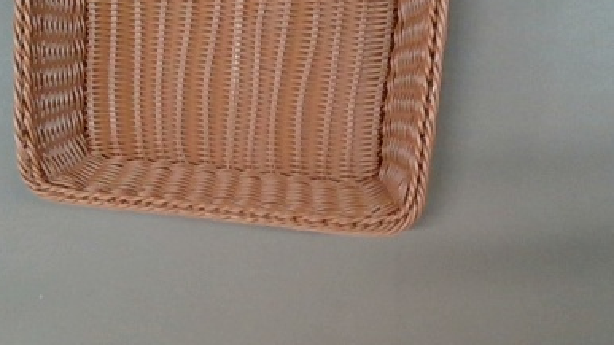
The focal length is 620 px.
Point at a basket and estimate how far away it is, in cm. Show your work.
Position in the image: (225, 62)
Edges: (14, 45), (437, 84)
Size in pixels = √((437 - 14)² + (84 - 45)²) = 425 px
Real size ≈ 34.1 cm
Depth = focal length × real size / size in pixels = 620 × 34.1 / 425 = 49.7 cm
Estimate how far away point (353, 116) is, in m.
0.546
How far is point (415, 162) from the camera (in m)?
0.494
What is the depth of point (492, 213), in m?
0.558
